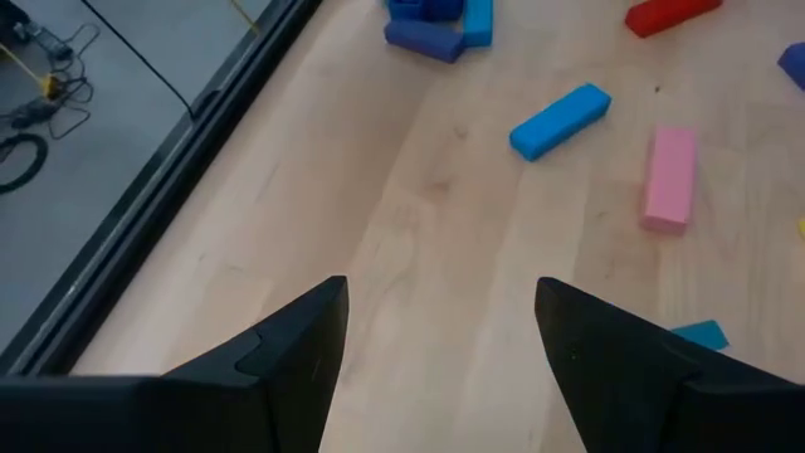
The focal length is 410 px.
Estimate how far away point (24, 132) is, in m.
1.80
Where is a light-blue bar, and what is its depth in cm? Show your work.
Position in the image: (560, 122)
Edges: (515, 150), (604, 92)
Span in the image = √((604 - 515)² + (150 - 92)²) = 106 px
Real span ≈ 7.9 cm
Depth = focal length × real span / span in the image = 410 × 7.9 / 106 = 30.6 cm
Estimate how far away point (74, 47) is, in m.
2.08
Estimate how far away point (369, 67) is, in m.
0.37
